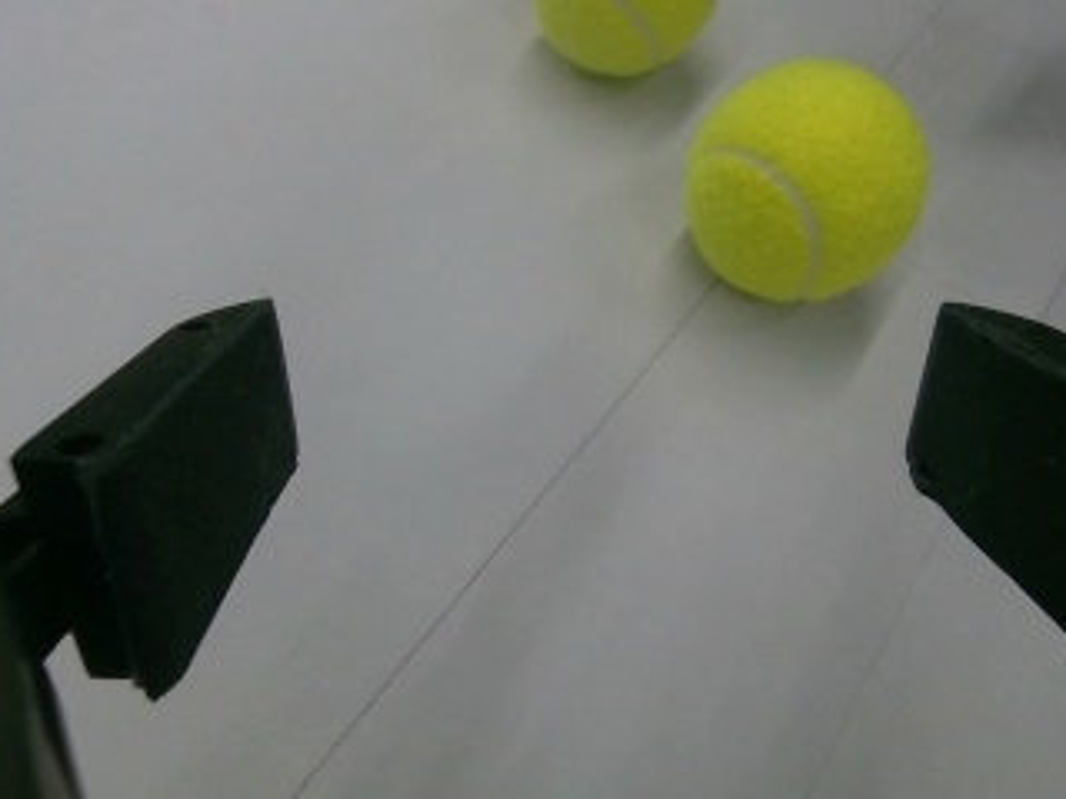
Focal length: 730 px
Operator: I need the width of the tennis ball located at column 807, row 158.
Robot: Somewhere near 6.3 cm.
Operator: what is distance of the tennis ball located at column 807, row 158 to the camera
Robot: 18.1 cm, roughly.
